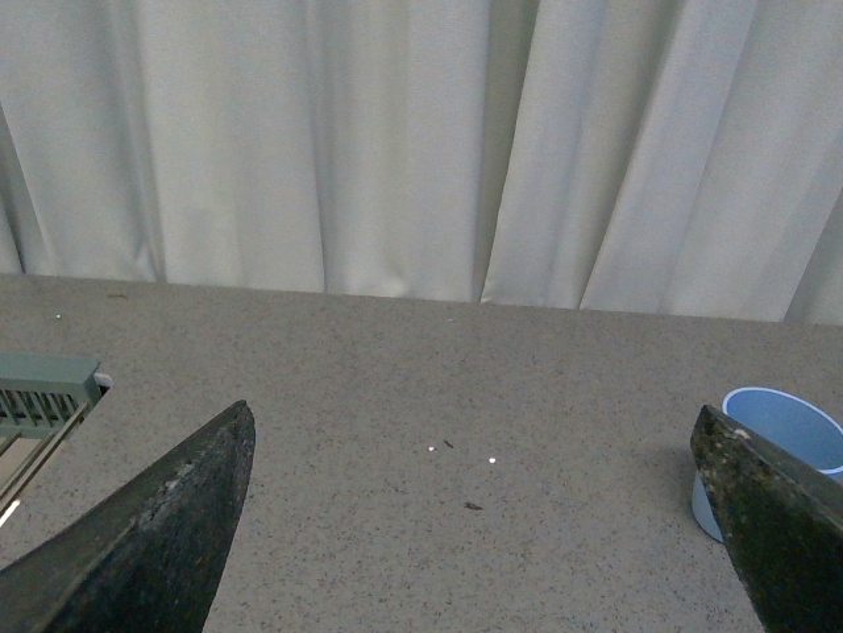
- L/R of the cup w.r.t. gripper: right
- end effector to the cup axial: 22 cm
